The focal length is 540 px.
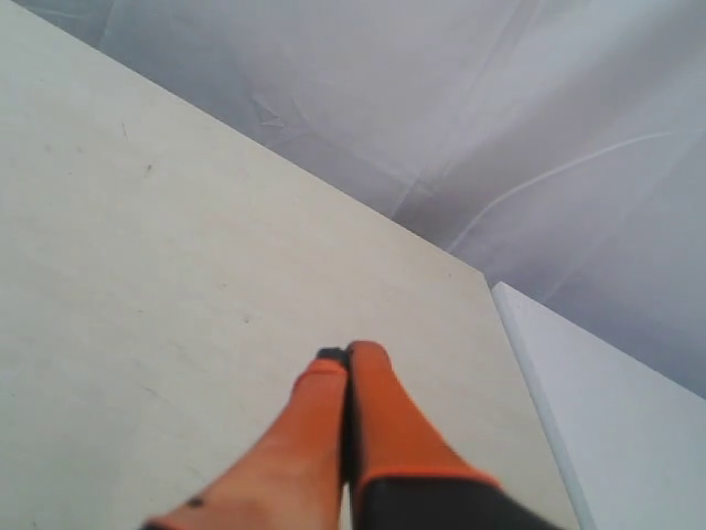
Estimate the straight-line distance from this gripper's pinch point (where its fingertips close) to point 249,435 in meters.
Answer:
0.247

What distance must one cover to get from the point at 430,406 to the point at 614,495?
0.670 ft

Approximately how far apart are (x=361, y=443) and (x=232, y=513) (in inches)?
1.23

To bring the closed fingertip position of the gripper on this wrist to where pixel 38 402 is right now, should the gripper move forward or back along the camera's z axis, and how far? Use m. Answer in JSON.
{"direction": "forward", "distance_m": 0.165}

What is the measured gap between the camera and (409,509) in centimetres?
6.2

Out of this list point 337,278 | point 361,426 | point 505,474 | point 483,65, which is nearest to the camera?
point 361,426

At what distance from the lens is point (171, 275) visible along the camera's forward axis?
1.345 ft

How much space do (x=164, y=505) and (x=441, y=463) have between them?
256 millimetres

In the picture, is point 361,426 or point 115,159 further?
point 115,159

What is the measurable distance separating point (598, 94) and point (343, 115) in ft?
1.121

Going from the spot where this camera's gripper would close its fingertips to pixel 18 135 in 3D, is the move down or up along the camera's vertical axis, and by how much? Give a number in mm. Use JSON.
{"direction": "up", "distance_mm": 117}

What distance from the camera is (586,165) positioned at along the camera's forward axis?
2.559ft

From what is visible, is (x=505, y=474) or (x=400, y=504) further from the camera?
(x=505, y=474)

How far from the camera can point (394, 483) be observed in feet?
0.225

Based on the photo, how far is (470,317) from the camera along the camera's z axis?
2.075 feet

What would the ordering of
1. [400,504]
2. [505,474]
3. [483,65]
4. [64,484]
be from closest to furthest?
[400,504], [64,484], [505,474], [483,65]

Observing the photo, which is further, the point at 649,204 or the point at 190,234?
the point at 649,204

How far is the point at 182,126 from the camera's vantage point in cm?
59.4

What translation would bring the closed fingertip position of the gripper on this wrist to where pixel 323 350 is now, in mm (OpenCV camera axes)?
(-22, 55, 318)

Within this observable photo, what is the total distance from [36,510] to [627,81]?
761 mm

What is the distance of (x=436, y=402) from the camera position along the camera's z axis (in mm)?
475

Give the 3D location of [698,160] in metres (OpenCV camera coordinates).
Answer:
(0.477, -0.113, 0.755)

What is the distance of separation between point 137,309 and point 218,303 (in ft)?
0.213

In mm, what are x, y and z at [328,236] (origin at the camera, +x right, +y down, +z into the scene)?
(-26, -7, 591)

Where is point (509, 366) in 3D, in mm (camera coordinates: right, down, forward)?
(173, 135, 598)

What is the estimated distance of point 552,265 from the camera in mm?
874

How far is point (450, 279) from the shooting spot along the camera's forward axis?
68.2 cm
